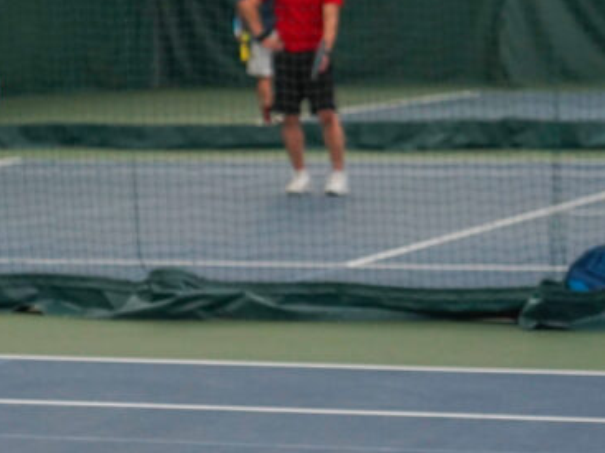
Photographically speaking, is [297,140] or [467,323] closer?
[467,323]

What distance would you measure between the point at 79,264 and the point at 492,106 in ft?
39.6

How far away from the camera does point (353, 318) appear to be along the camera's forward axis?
32.8 ft

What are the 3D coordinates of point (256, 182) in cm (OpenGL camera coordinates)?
(-33, 32, -1674)

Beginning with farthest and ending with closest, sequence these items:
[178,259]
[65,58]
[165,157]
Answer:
1. [65,58]
2. [165,157]
3. [178,259]

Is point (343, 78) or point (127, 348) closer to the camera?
point (127, 348)

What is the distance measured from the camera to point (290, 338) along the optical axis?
9610mm

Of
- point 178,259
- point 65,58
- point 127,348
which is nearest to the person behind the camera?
point 127,348

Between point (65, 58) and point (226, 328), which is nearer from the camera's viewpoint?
point (226, 328)

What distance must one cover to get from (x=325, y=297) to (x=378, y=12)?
58.9ft

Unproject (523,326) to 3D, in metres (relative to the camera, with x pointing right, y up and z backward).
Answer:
(0.90, -0.41, -9.78)

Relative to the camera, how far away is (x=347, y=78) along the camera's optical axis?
27817 millimetres

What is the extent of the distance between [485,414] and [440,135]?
30.8ft

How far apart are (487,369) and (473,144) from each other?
811 cm

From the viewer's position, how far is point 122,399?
321 inches

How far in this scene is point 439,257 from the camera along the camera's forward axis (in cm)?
1210

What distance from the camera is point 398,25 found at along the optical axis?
27.9 metres

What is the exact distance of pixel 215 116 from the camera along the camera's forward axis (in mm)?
23027

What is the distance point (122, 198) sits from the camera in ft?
51.0

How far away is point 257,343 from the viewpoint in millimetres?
9475

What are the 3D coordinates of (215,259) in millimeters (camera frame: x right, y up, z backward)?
(-449, -170, -12138)

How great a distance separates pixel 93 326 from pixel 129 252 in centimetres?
243

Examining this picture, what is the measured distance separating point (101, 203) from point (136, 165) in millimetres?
2893
